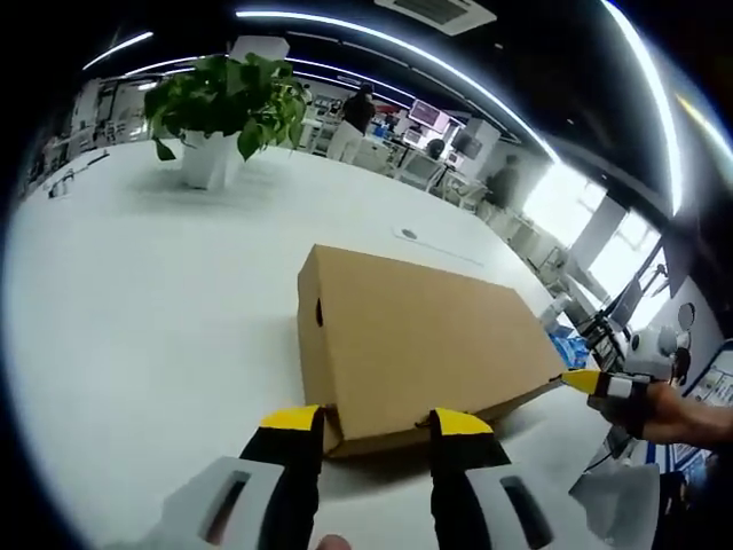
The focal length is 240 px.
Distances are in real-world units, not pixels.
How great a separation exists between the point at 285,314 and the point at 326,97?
642.0cm

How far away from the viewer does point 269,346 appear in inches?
8.36

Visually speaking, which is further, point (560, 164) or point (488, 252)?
point (560, 164)

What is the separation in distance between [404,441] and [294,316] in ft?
0.573

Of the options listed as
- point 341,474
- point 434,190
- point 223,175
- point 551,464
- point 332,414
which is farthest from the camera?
point 434,190

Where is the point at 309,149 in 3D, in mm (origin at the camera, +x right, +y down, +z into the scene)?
(-855, -1886, 2560)

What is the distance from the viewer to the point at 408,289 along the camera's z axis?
0.612 ft

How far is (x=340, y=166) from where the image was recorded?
0.833m

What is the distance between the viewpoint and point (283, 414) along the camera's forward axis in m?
0.092

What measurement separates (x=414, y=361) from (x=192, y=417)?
6.96 inches

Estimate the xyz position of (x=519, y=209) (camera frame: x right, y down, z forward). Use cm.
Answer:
(309.6, -193.1, 432.7)

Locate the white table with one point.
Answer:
[138, 298]

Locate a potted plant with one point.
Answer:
(223,109)

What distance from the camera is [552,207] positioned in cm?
370.5

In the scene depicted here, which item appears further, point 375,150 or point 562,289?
point 375,150

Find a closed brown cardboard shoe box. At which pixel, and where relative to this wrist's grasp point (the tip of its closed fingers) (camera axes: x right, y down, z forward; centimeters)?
(412, 338), offset (2.6, -2.4, 2.9)

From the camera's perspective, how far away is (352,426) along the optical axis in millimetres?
100

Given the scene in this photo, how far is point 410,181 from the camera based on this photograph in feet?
8.391

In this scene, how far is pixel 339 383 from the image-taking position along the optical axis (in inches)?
4.48

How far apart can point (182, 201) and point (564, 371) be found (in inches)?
25.87
